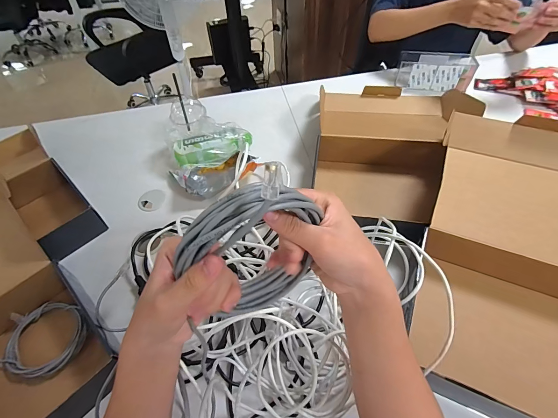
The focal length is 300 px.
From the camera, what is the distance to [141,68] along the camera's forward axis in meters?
1.821

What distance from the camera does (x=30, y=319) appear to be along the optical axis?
1.654 ft

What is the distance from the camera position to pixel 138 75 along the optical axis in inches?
71.43

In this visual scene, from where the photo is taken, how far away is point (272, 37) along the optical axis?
2417mm

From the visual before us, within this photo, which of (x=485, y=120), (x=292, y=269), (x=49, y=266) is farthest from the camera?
(x=485, y=120)

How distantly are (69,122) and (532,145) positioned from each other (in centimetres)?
119.8

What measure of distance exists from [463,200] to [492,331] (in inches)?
8.82

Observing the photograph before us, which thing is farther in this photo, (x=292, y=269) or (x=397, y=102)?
(x=397, y=102)

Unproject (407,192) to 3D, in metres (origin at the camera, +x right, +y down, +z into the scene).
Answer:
(0.286, -0.036, 0.678)

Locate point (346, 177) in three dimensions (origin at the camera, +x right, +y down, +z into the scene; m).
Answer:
(0.162, -0.076, 0.724)

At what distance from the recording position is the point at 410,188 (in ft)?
2.241

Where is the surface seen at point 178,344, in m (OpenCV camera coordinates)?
(-0.095, 0.128, 0.271)

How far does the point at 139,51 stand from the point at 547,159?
1.953 metres

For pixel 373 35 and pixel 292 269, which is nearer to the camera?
pixel 292 269

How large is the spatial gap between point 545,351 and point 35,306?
2.818 ft

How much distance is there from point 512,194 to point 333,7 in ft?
4.717

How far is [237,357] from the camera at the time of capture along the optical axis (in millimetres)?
457

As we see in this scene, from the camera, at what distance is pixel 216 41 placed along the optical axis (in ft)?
7.350

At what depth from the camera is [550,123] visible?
2.000ft

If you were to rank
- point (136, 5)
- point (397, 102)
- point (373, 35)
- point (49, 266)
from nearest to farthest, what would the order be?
point (49, 266) → point (397, 102) → point (373, 35) → point (136, 5)

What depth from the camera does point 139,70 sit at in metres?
1.815

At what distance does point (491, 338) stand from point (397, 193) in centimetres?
31.7

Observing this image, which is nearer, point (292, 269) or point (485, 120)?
point (292, 269)
